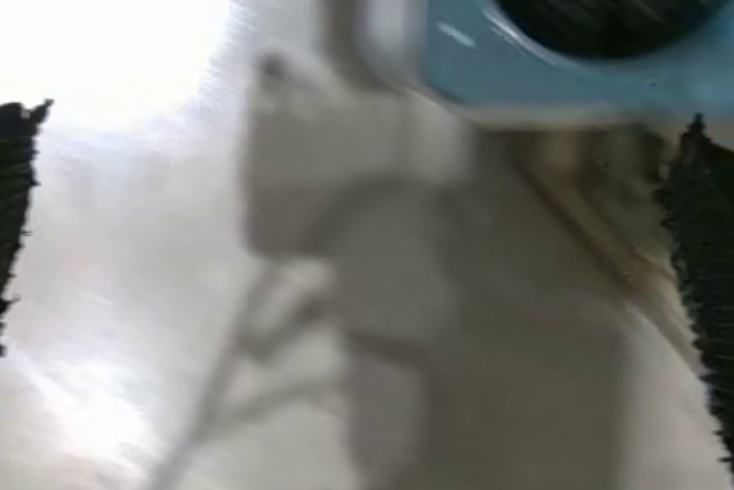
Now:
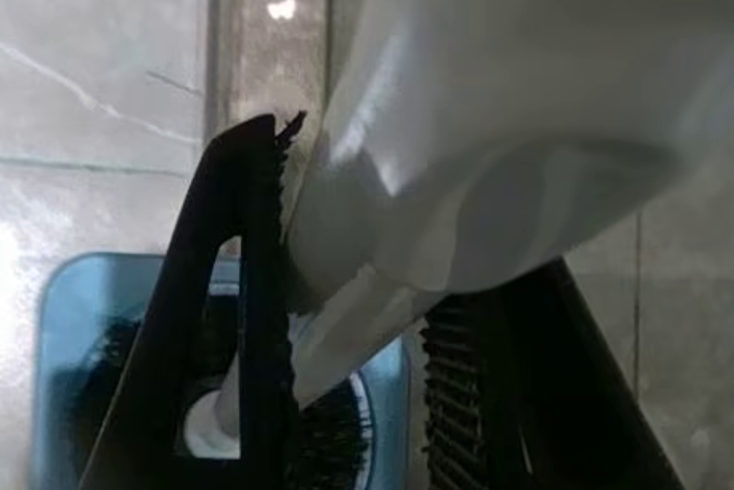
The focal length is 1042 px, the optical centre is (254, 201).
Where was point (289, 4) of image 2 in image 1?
out of view
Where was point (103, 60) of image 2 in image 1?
out of view
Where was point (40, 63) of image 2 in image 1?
out of view
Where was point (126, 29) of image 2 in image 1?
out of view
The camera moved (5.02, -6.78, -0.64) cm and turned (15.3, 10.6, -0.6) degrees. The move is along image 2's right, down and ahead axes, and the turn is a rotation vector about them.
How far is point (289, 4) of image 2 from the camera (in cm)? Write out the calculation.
In image 1: out of view, so can't triangulate
Depth by eye ≈ 41.4 cm
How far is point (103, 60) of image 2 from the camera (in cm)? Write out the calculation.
In image 1: out of view, so can't triangulate
Depth by eye ≈ 45.7 cm
